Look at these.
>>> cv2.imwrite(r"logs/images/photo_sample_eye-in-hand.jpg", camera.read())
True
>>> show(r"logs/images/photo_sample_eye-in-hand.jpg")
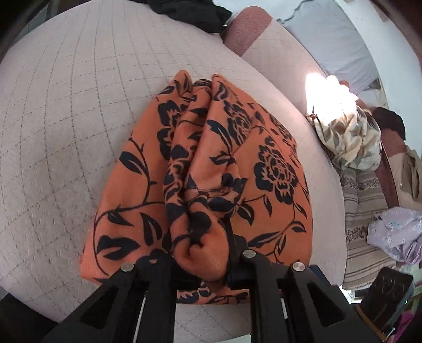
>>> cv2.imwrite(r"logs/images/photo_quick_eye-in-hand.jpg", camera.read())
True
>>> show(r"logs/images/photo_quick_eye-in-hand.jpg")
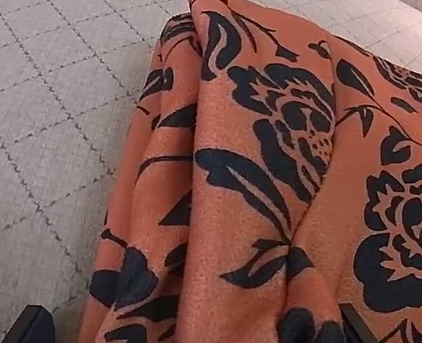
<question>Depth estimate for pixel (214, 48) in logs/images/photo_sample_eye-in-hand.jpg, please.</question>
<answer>Looks like 333 mm.</answer>
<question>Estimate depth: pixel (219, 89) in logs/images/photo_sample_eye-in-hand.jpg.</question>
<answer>The depth is 162 mm.</answer>
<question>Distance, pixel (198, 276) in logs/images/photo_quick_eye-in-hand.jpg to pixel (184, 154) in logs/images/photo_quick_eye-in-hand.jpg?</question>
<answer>I get 45 mm.</answer>
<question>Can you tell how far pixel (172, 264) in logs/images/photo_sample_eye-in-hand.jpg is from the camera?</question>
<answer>I'd estimate 71 mm.</answer>
